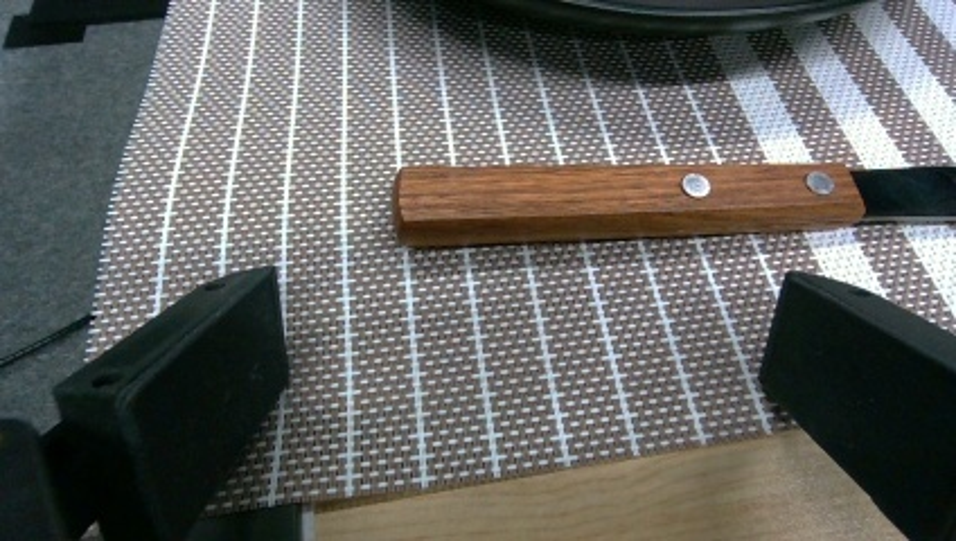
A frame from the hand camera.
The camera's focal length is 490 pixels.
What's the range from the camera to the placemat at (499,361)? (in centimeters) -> About 9.6 cm.
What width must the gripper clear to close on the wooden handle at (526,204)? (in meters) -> About 0.015 m.
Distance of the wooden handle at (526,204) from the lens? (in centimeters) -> About 9.7 cm.
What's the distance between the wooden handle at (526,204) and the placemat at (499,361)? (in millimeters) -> About 32 mm.
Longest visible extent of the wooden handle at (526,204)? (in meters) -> About 0.098 m.
